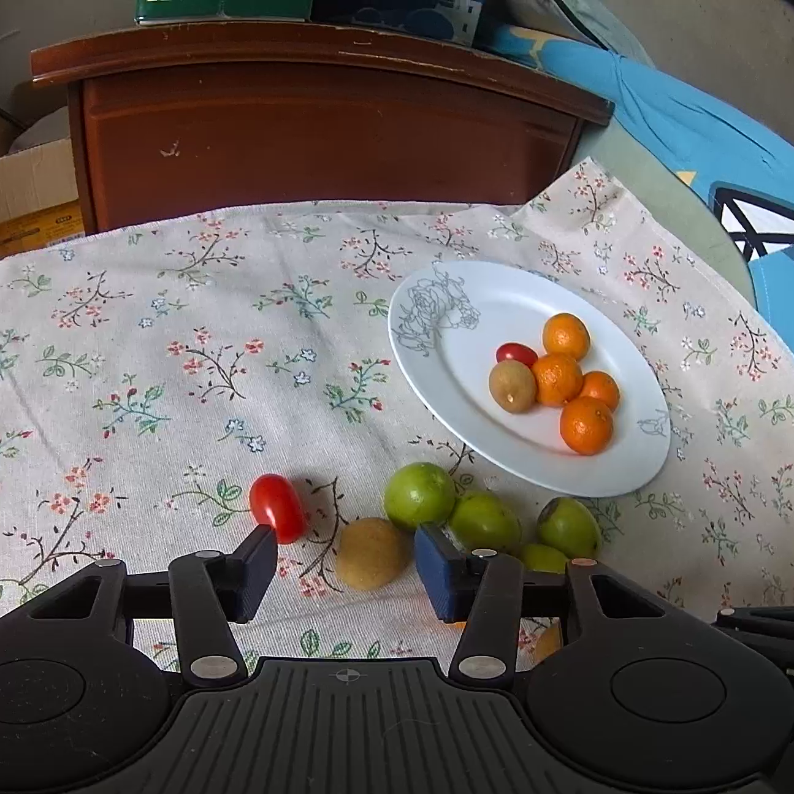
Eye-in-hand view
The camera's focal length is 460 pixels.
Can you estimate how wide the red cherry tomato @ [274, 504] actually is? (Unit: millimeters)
19
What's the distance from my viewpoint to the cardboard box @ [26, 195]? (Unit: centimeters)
33.0
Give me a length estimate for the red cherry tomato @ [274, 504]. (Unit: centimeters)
3.0
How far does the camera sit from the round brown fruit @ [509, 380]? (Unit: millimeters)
235
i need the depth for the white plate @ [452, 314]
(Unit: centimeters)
29.5
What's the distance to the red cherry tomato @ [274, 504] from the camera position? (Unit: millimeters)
181
